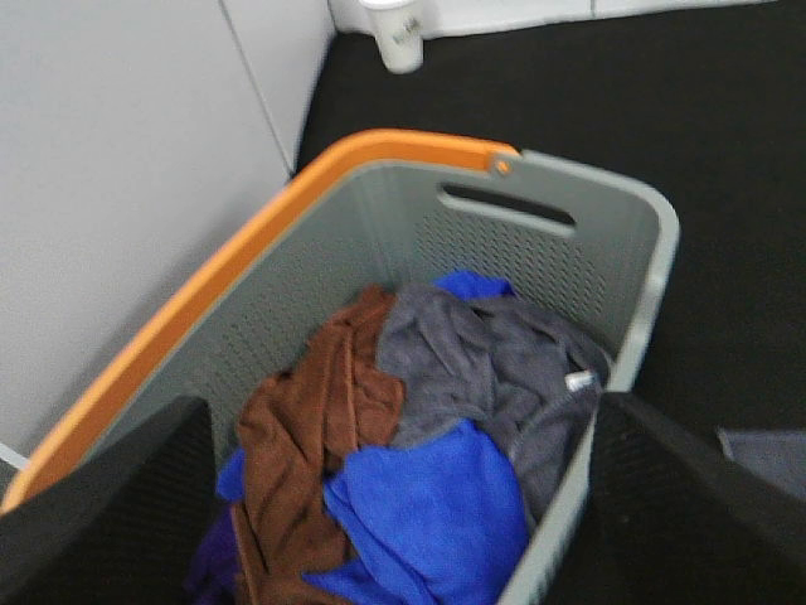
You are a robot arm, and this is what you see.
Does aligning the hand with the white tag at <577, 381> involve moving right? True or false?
true

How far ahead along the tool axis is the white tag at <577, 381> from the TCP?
About 29.5 cm, forward only.

